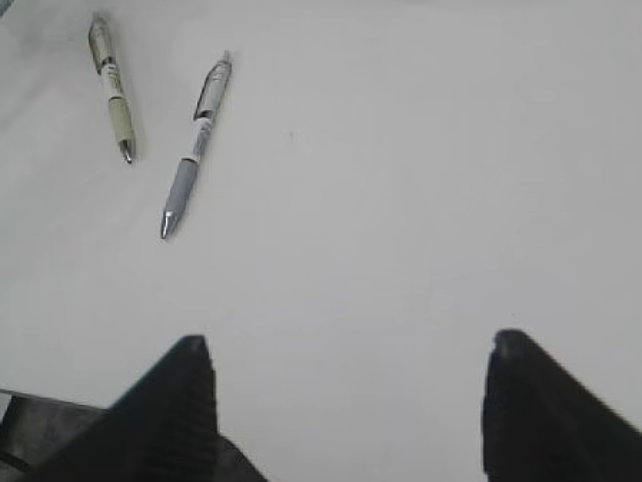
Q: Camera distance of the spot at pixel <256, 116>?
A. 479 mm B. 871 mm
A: A
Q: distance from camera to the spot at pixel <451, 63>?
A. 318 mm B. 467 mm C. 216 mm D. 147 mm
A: B
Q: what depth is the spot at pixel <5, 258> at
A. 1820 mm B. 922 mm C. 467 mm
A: C
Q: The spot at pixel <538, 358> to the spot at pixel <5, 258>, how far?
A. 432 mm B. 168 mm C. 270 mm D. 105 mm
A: A
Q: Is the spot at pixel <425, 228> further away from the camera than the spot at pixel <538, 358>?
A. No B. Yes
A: B
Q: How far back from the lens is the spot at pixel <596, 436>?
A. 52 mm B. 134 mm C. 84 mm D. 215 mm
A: C
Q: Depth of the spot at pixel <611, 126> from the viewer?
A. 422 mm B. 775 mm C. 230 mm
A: A
